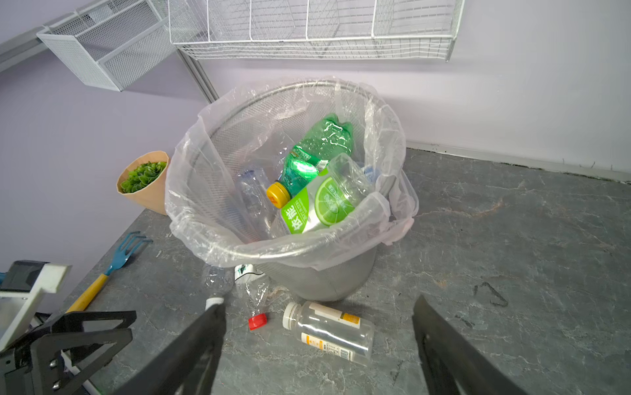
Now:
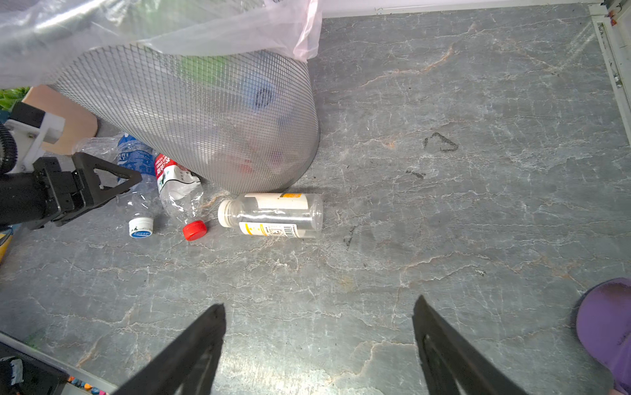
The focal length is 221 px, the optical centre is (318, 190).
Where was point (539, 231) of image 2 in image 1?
out of view
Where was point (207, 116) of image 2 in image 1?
[313, 271]
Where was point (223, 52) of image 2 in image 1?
[348, 259]
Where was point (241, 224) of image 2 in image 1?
[303, 334]
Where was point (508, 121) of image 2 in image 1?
[560, 290]
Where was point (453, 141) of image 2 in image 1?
[503, 296]
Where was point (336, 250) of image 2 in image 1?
[382, 381]
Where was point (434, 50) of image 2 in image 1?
[486, 199]
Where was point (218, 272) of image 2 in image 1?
[270, 369]
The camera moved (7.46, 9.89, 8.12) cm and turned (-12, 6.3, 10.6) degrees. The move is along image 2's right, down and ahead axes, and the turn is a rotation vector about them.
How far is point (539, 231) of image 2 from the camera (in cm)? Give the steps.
In image 1: out of view, so can't triangulate
Estimated depth ≈ 28.1 cm
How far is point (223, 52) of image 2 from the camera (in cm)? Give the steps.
In image 1: (348, 259)
Lens distortion: small, but non-square pixels can throw off triangulation
Estimated depth ≈ 14.8 cm
